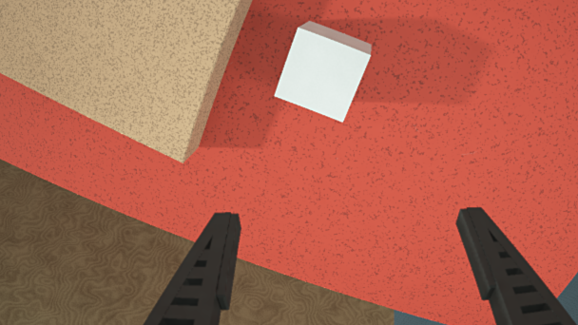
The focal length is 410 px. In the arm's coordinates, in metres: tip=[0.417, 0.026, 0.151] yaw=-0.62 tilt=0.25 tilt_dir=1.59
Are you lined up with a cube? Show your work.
Cube: at (323, 69)
Going straight down, the gripper lands at: (365, 82)
Error right in the picture ≈ -0.021 m
Error up in the picture ≈ 0.016 m
Picture right, in the arm's axes = (cos(yaw), sin(yaw)) = (cos(-0.62), sin(-0.62)) = (0.814, -0.581)
Picture up, in the arm's axes = (-sin(yaw), cos(yaw)) = (0.581, 0.814)
Move = error right * picture right + error up * picture up = -0.021 * (0.814, -0.581) + 0.016 * (0.581, 0.814) = (-0.008, 0.025) m
Goal = tip + move = (0.417, 0.026) + (-0.008, 0.025) = (0.409, 0.051) m
Distance to move = sqrt((-0.008)^2 + 0.025^2) = 0.026 m
Lined up (within 0.02 m)? 0.026 >= 0.02, so no
